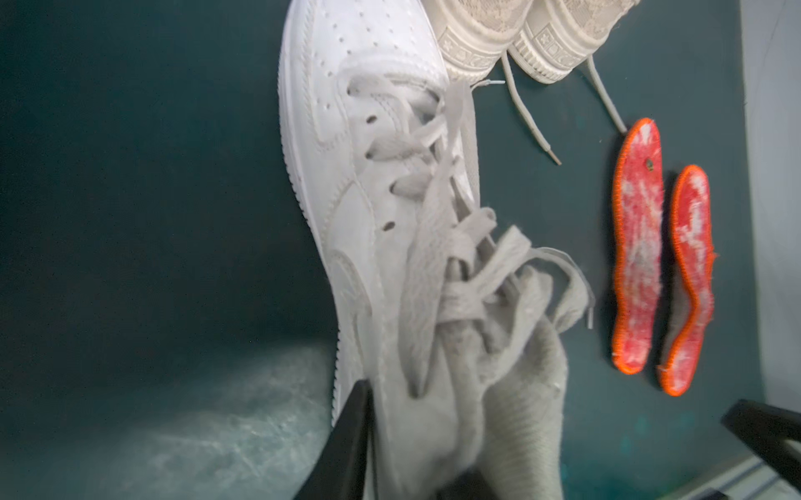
Would a 200 millimeters advance of the TCP along its approach vector fall short of the white shoe located at column 477, row 26? Answer yes or no.

no

To center the white shoe located at column 477, row 26 on the gripper's axis, what sideways and vertical motion is required?

right by 42 millimeters / up by 118 millimeters

